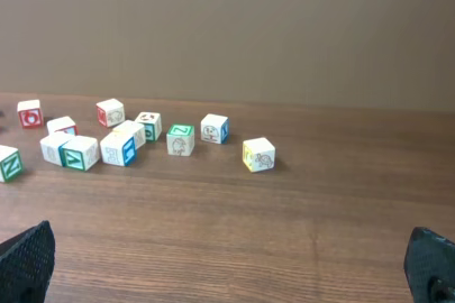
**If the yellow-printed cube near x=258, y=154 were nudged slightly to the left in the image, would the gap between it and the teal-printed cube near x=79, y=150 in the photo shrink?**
yes

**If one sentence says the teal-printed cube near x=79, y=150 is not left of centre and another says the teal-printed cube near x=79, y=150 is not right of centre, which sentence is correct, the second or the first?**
the second

